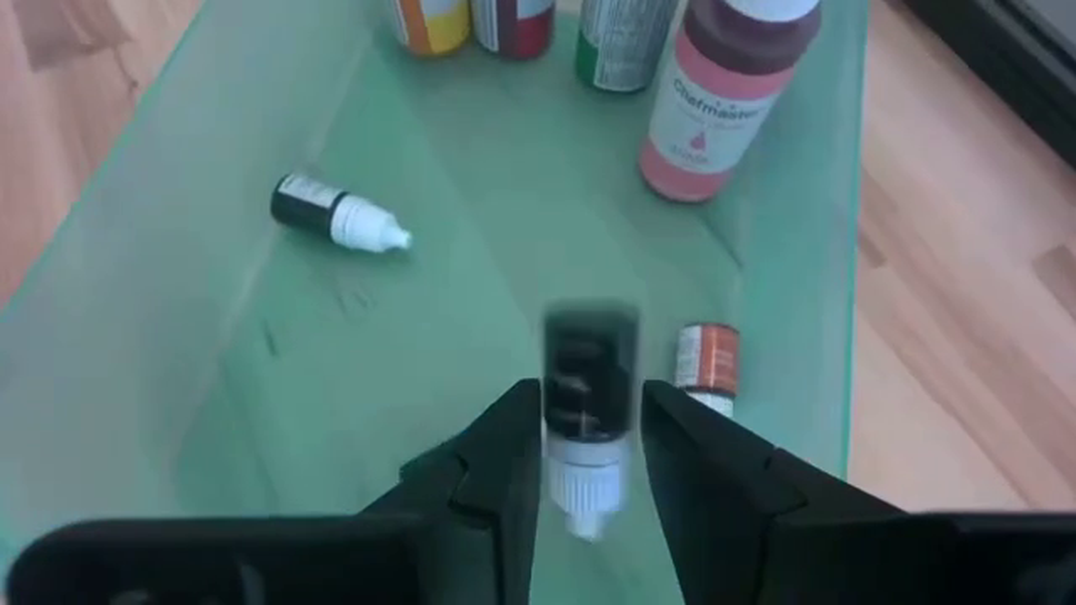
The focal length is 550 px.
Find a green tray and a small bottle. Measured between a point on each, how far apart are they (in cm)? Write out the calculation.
Green tray: pixel (241, 362), depth: about 18.4 cm
Small bottle: pixel (315, 207), depth: about 18.4 cm
Offset in the image plane: about 5.8 cm
Depth offset = 18.4 - 18.4 = 0.0 cm
Total distance = sqrt(offset in the image plane^2 + depth offset^2) = sqrt(5.8^2 + 0.0^2) = 5.8 cm
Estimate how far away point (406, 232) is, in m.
0.187
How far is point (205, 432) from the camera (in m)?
0.175
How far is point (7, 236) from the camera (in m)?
0.198
